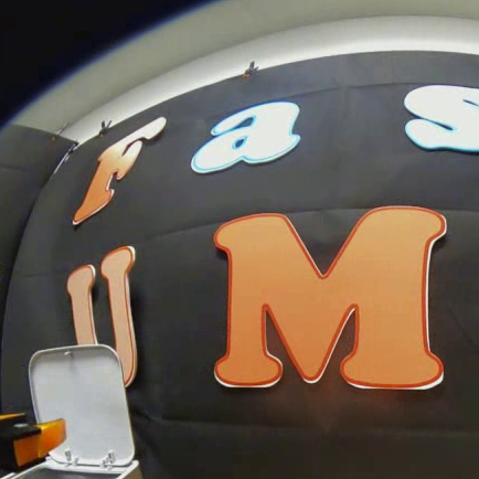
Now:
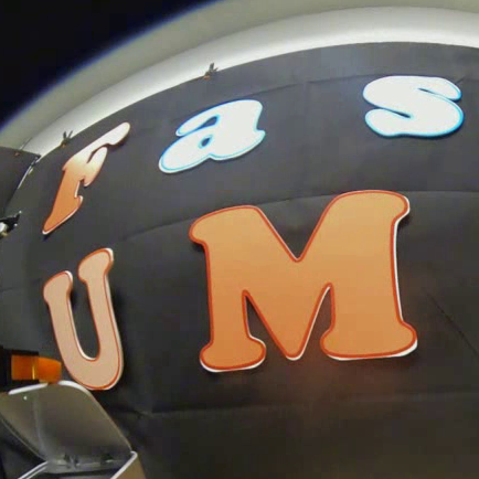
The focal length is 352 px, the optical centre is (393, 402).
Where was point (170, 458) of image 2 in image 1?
[176, 468]
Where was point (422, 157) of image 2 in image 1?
[462, 173]
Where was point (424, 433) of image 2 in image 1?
[440, 470]
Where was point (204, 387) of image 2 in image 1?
[216, 401]
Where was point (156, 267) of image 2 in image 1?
[178, 271]
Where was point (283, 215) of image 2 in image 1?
[311, 227]
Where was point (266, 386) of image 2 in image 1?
[280, 407]
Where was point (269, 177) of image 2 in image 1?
[301, 184]
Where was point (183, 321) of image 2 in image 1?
[200, 330]
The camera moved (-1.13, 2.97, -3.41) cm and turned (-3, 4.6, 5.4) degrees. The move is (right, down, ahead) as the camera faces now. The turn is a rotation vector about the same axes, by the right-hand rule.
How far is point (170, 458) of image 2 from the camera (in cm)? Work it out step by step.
Same point in image 1: (176, 468)
Lens distortion: too large to triangulate
Depth by eye ≈ 58.5 cm
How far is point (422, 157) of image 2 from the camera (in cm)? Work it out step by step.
Same point in image 1: (462, 173)
Lens distortion: too large to triangulate
Depth by eye ≈ 46.0 cm
